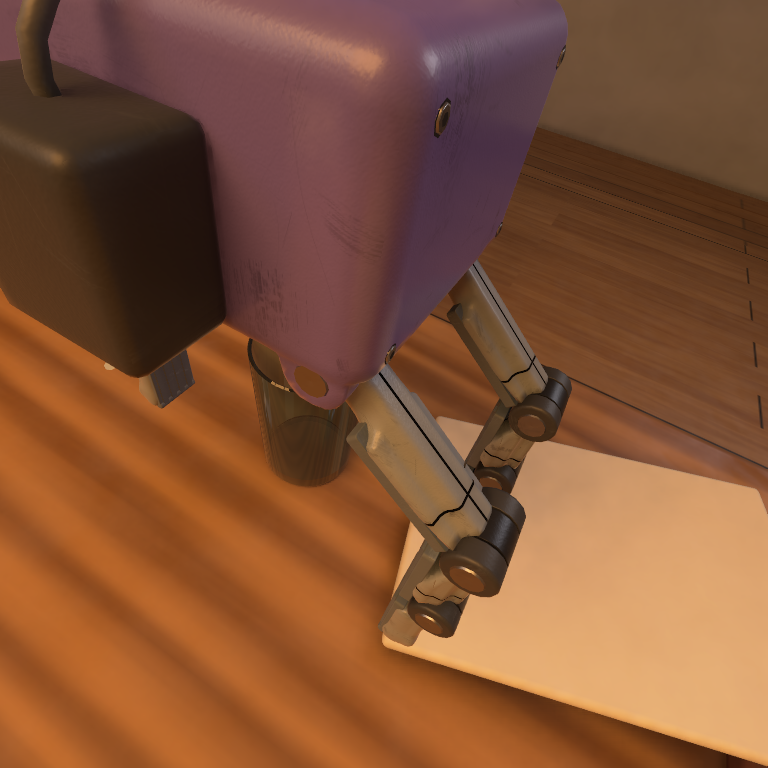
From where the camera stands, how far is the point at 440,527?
0.329 ft

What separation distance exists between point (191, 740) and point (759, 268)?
7.141 ft

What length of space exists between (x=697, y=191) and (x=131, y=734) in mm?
2754

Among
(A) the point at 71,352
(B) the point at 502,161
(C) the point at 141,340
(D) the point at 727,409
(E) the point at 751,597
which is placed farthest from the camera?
(D) the point at 727,409

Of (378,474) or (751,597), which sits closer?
(378,474)

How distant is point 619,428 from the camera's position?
36.4cm

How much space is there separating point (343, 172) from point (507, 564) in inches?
3.52

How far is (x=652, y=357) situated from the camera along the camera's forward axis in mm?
1210

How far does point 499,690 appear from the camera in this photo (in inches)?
8.93

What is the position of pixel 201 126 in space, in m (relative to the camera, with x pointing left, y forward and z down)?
(0.025, 0.061, -0.035)

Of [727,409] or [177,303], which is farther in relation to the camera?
[727,409]

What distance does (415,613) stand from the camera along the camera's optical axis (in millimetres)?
130

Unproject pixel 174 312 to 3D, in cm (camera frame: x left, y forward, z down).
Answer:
(3.3, 7.1, -1.1)

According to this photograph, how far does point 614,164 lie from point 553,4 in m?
2.636

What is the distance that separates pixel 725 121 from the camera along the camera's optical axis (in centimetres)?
211.0

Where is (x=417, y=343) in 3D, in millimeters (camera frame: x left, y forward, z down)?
(-29, 398, -36)

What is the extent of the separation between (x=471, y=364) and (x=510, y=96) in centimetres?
32.0

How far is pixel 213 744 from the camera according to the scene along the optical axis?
0.197 m

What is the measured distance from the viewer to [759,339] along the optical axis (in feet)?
4.429

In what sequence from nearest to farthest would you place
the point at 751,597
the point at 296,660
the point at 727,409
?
the point at 296,660 < the point at 751,597 < the point at 727,409

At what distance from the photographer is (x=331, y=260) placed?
64 mm

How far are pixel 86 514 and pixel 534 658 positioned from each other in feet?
0.822
